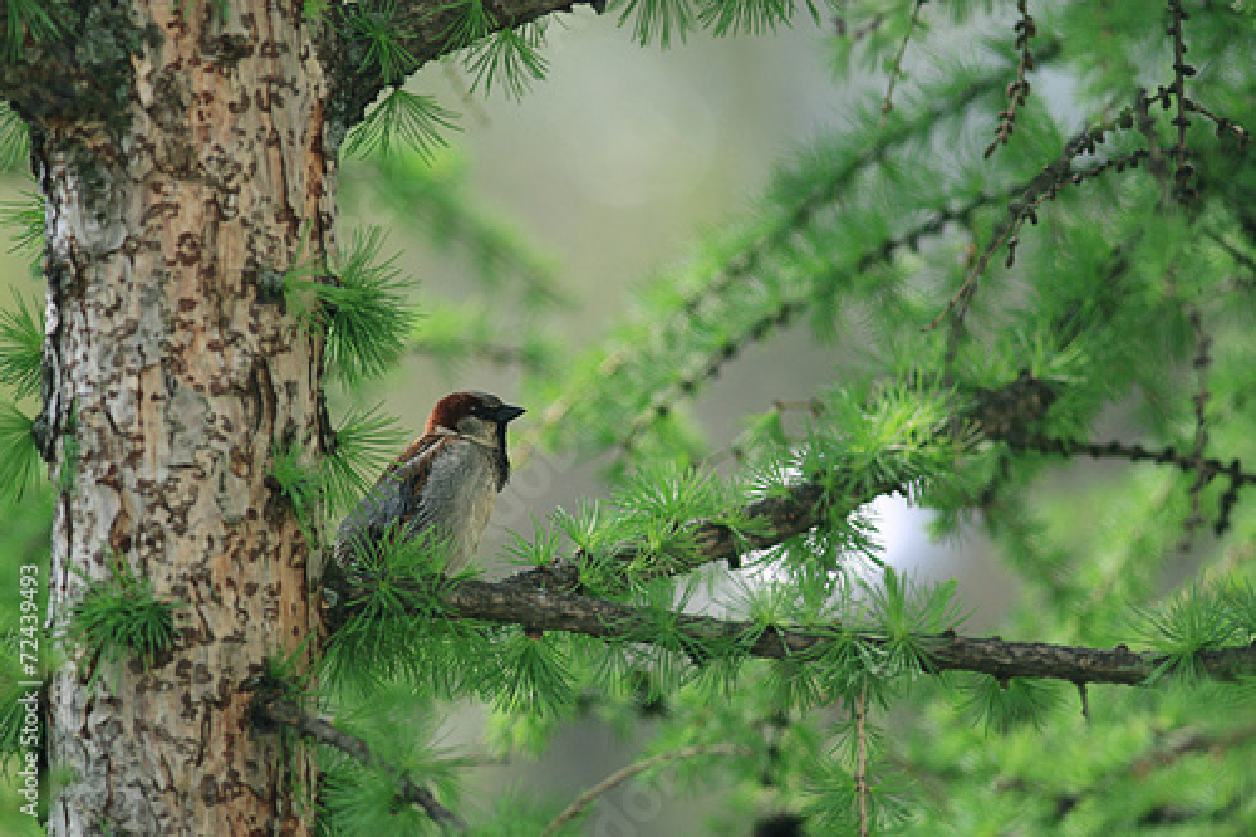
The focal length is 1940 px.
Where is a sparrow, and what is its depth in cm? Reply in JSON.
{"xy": [438, 483], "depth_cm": 87.2}
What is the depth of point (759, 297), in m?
0.963
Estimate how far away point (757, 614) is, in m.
0.686
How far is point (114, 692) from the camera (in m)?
0.638
